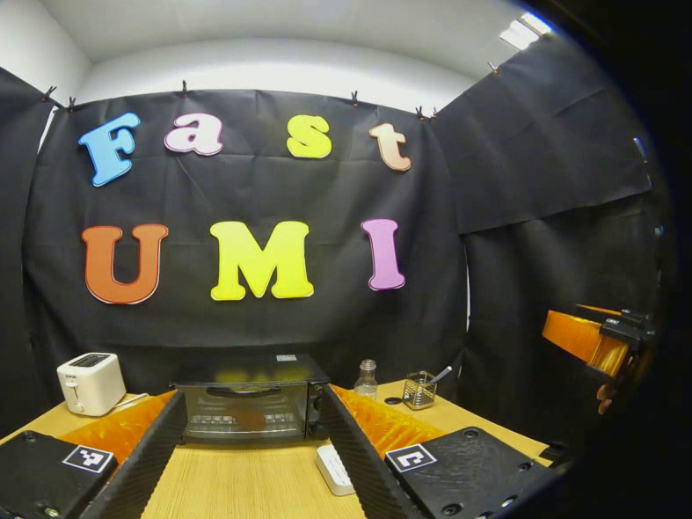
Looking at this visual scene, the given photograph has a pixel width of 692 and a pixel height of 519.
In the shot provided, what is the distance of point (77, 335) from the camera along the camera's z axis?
1.813ft

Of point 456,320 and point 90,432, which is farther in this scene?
point 456,320

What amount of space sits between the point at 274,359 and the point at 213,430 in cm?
24.7

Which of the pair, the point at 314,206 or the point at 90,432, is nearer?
the point at 90,432

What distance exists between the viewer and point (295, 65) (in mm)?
1144

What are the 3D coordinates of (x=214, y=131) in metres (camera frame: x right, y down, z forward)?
(-0.455, -0.565, 0.878)

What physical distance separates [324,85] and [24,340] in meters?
1.744

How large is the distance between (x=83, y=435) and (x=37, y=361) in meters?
1.024

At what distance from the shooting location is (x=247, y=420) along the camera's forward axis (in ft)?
1.532

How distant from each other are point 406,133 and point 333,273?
0.825 metres

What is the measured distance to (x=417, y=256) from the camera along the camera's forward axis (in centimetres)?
110.1

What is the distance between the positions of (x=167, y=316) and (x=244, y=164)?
0.649 m

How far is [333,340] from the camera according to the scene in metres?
0.907

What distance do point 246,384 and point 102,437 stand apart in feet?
1.431

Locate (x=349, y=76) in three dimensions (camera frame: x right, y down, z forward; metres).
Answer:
(0.118, -1.099, 1.215)

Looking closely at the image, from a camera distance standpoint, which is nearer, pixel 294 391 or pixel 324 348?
pixel 294 391

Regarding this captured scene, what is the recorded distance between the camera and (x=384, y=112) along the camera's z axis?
3.781 feet

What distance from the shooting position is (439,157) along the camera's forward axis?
1229mm

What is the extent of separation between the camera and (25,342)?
1.310 ft

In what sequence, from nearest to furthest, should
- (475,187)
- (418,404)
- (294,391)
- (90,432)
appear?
(90,432) → (294,391) → (418,404) → (475,187)

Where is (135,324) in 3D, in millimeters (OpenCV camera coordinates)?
(-626, 228, 658)

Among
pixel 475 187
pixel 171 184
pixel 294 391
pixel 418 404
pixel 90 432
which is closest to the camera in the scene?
pixel 90 432

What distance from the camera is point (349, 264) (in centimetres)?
97.4
